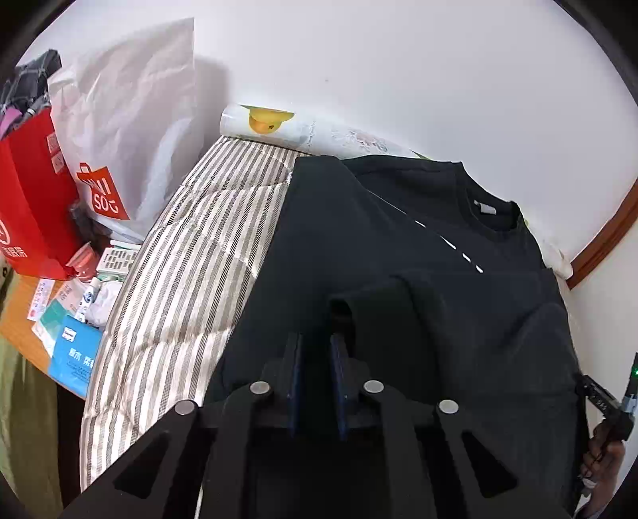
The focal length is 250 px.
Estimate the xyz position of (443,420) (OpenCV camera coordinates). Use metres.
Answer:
(0.038, 0.048, 0.055)

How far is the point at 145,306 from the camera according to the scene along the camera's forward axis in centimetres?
13.0

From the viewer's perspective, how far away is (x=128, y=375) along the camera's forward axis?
0.102 m

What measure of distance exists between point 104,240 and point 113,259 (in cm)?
5.5

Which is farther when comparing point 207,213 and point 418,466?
point 207,213

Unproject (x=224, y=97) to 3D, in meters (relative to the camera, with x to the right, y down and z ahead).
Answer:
(-0.132, -0.235, 0.275)

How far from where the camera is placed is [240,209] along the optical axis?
20.3 cm

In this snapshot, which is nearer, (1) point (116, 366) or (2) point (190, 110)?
(1) point (116, 366)

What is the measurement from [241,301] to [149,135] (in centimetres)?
24.0

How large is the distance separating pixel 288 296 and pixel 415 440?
4.20 inches

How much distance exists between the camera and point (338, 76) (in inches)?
10.31

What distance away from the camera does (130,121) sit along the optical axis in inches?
7.08

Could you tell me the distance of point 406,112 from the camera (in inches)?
11.44

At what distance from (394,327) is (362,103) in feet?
0.978

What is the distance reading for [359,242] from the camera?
181mm

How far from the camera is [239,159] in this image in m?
0.248

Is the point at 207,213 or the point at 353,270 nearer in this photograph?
the point at 353,270

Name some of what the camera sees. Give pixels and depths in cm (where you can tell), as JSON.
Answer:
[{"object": "black T-shirt", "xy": [358, 247], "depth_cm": 17.8}, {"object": "wooden side table", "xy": [15, 319]}, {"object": "striped mattress", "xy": [179, 256], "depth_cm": 15.9}, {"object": "blue packet", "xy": [75, 359]}, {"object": "white wall", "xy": [399, 60]}, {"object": "red bag", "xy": [31, 200]}]
